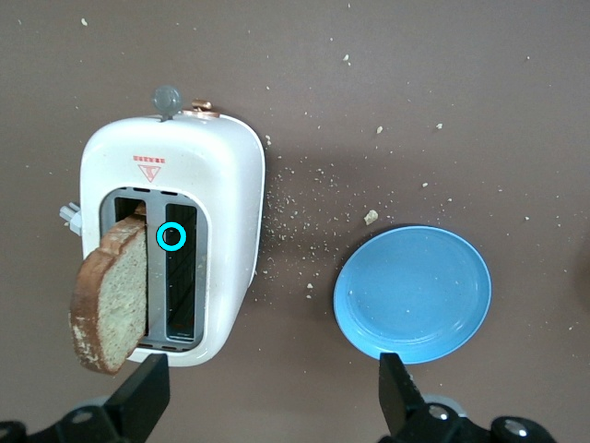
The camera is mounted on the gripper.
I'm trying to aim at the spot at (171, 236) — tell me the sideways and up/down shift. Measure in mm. left 97 mm, then up 41 mm
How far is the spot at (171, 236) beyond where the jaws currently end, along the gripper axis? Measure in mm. 140 mm
